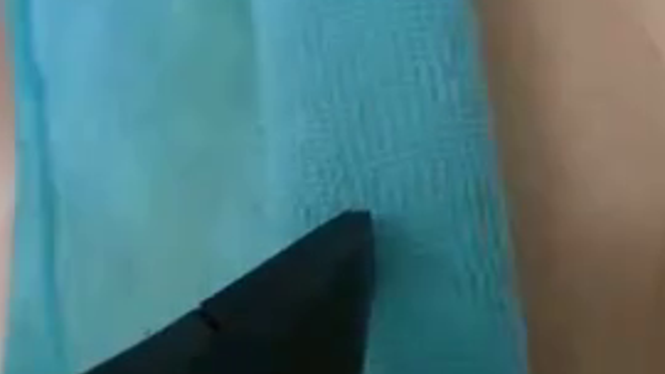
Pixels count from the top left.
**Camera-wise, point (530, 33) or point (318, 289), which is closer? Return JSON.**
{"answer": "point (318, 289)"}

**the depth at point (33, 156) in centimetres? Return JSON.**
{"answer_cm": 20.5}

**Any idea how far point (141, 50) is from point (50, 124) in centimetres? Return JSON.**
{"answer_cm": 3.5}

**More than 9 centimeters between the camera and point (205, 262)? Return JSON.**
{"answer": true}

